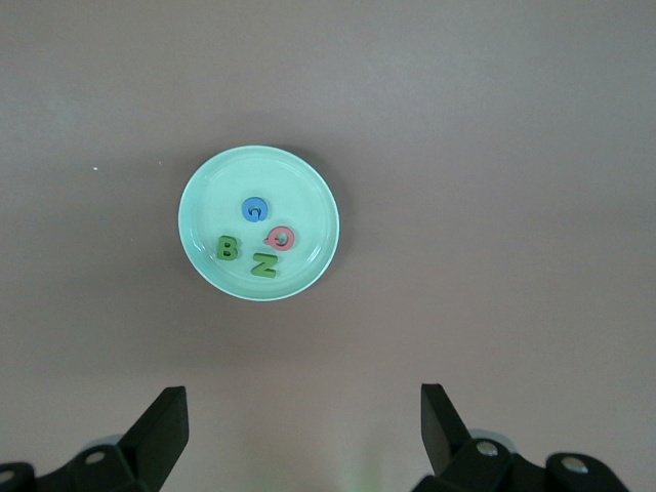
distance from point (70, 385) to the light green plate at pixel (308, 196) ... 0.461 m
depth to point (607, 456) ... 0.638 m
est. distance point (607, 456) to point (120, 337) ... 0.783 m
larger camera distance point (494, 417) or point (41, 129) ... Point (494, 417)
depth to the light green plate at pixel (308, 196) ... 0.500 m
point (120, 337) z distance from camera ... 0.564 m
